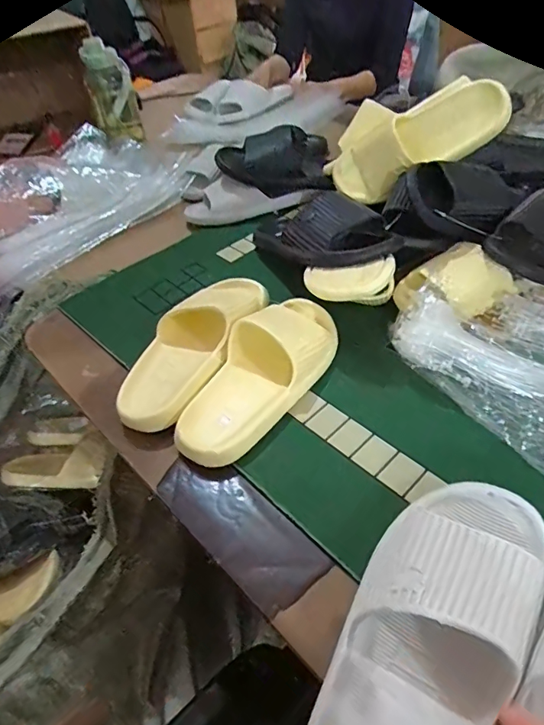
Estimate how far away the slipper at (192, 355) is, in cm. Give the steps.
Edges: (243, 278), (129, 428)
Physical span across the view ≈ 22.2 cm
Span in the image = √((243 - 129)² + (428 - 278)²) = 188 px
Focal length ≈ 470 px
Distance = focal length · physical span / span in the image = 470 · 22.2 / 188 = 55.5 cm
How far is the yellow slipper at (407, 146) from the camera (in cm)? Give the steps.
Edges: (332, 177), (503, 85)
Physical span across the view ≈ 28.9 cm
Span in the image = √((503 - 332)² + (177 - 85)²) = 194 px
Distance = focal length · physical span / span in the image = 470 · 28.9 / 194 = 70.0 cm
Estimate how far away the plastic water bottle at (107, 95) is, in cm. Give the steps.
Edges: (94, 37), (125, 137)
Physical span across the view ≈ 24.6 cm
Span in the image = √((125 - 94)² + (137 - 37)²) = 105 px
Distance = focal length · physical span / span in the image = 470 · 24.6 / 105 = 110.1 cm
